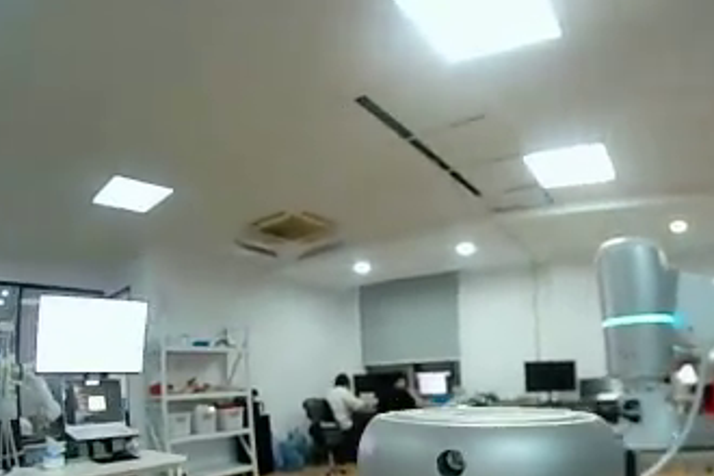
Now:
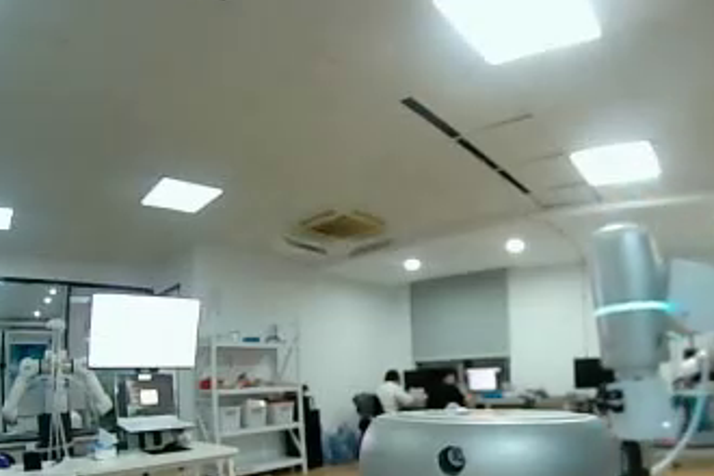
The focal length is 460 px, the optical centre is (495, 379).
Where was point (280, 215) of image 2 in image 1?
[231, 216]
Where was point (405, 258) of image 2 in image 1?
[355, 261]
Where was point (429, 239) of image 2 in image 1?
[380, 241]
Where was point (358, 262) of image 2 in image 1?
[308, 265]
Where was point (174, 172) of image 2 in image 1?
[126, 170]
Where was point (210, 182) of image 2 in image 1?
[162, 182]
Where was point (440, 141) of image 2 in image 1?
[392, 142]
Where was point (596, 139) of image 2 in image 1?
[551, 141]
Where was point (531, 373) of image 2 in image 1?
[481, 376]
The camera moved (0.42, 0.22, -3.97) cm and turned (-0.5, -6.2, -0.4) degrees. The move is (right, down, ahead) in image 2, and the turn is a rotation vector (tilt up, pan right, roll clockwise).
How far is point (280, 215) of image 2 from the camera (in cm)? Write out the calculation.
Same point in image 1: (231, 216)
Lens distortion: too large to triangulate
Depth ~ 374.9 cm
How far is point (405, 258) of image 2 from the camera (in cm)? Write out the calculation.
Same point in image 1: (355, 261)
Lens distortion: too large to triangulate
Depth ~ 523.1 cm
